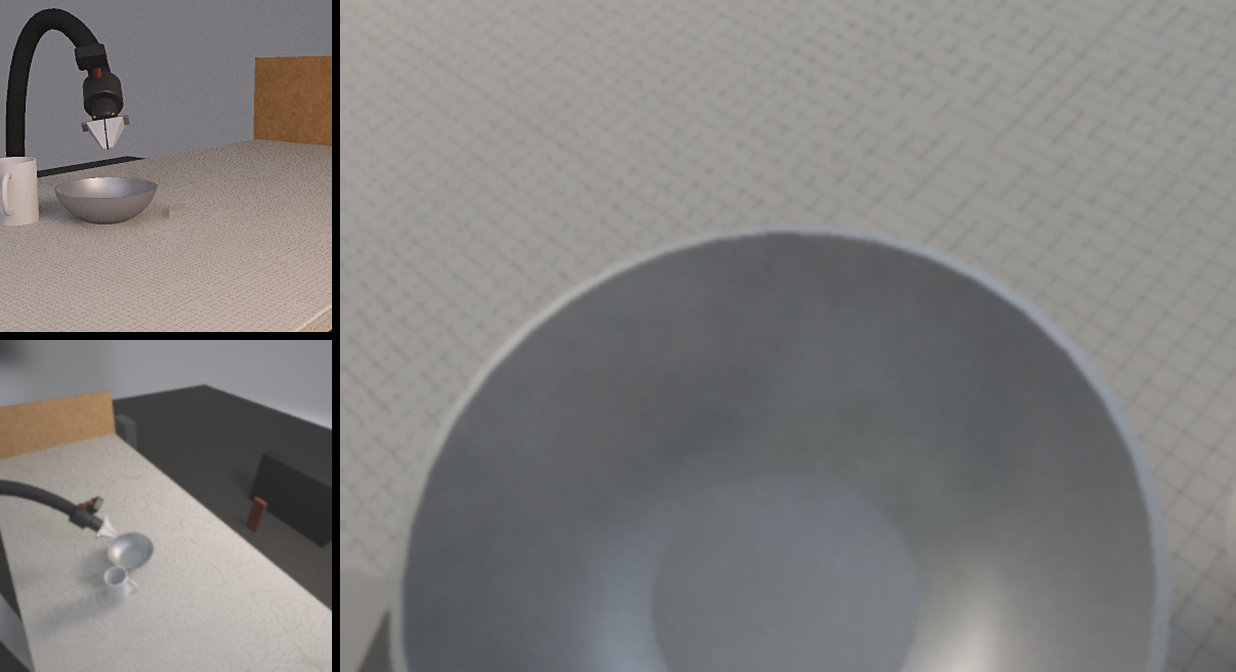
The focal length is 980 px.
depth from camera for the bowl at x=794, y=542
Answer:
About 27.0 cm.
Can you tell how far the surface at x=1002, y=24 is from the camera?
Answer:
About 38.1 cm.
Give the depth of the surface at x=352, y=535 relative to the camera.
Answer:
About 28.9 cm.
Tell me the distance between the camera and the surface at x=576, y=14.
Answer:
About 41.5 cm.
If you measured from the camera, would the surface at x=727, y=566 or the surface at x=855, y=176 be closer?
Answer:
The surface at x=727, y=566.
